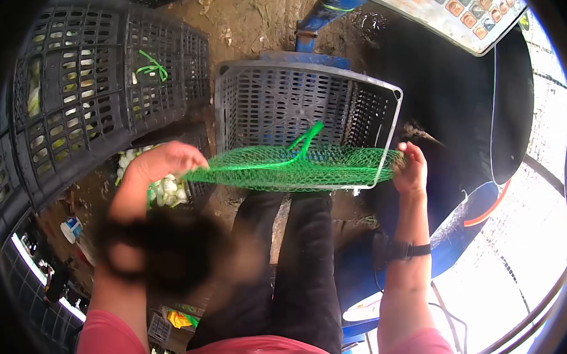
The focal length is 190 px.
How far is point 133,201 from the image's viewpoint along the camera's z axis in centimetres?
26.1

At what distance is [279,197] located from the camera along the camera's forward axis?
82.3cm

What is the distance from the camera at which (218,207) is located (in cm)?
88.5

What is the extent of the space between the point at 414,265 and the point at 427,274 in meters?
0.039

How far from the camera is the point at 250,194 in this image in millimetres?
806

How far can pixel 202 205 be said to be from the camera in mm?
665

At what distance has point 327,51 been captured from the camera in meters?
0.591

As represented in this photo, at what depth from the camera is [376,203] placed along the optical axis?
94.4cm

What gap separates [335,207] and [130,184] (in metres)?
0.890

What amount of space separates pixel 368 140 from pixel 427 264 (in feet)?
1.308

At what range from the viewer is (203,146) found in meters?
0.730

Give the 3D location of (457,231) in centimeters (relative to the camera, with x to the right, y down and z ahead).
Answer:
(93.2, 29.2, 69.6)

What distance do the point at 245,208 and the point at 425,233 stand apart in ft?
1.961

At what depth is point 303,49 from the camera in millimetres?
535

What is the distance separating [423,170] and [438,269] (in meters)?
1.025

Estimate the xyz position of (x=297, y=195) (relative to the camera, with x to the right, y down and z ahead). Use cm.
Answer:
(5.9, 7.5, 78.5)

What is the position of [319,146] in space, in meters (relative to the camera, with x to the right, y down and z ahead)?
(0.124, -0.107, 0.662)

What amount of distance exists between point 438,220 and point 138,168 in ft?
2.392

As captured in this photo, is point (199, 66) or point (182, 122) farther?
point (182, 122)
